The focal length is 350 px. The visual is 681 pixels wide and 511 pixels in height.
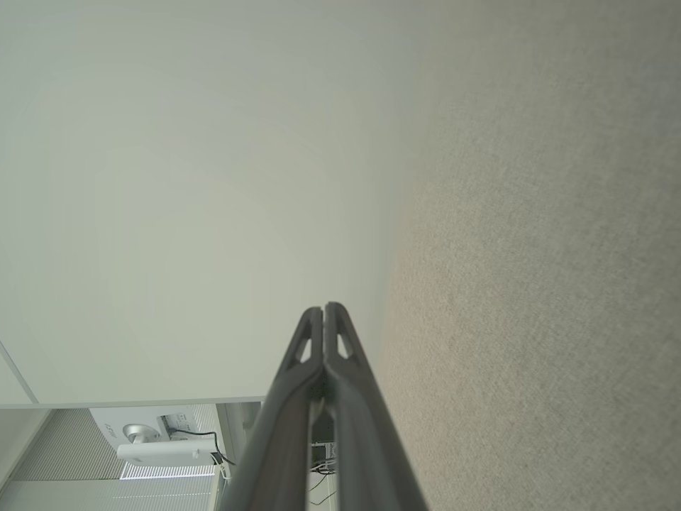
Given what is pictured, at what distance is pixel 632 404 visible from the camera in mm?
127

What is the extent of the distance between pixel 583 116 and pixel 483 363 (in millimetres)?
141

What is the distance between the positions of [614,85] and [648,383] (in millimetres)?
109

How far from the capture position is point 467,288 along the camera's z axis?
0.23m

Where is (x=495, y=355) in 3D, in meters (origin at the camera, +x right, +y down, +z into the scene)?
(0.090, 0.059, 0.204)

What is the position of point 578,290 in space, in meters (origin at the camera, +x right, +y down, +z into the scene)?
(0.100, 0.015, 0.151)

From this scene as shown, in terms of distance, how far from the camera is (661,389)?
0.12 meters

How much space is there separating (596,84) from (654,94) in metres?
0.03

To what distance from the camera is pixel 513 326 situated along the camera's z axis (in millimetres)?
188

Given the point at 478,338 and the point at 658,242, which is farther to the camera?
the point at 478,338

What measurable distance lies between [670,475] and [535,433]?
0.206 feet

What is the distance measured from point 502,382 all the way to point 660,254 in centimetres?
10.7

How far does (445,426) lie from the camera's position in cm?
26.7

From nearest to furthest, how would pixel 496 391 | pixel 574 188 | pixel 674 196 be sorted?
pixel 674 196 < pixel 574 188 < pixel 496 391

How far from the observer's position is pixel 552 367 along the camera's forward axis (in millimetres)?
162

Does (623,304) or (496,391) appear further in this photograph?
(496,391)

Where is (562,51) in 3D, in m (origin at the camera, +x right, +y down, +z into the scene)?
(0.096, -0.088, 0.161)

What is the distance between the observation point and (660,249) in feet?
0.39

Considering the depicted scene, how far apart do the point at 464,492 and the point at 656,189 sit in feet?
0.74

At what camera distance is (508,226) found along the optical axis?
0.20 meters

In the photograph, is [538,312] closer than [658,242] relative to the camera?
No

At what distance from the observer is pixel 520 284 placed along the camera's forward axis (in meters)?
0.18

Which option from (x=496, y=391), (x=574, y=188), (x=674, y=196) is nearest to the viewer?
(x=674, y=196)
